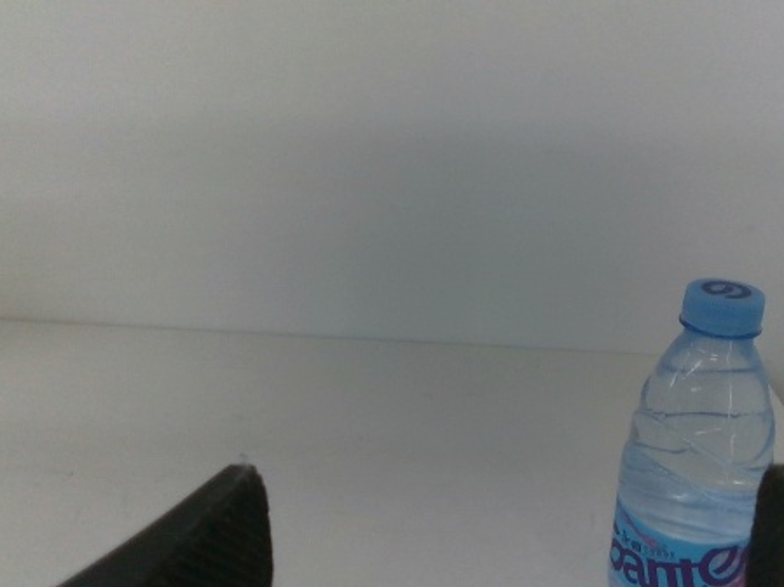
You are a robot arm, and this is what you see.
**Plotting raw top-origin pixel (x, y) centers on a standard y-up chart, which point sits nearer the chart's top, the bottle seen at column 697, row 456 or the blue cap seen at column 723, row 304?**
the bottle

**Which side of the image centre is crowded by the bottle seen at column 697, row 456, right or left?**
right

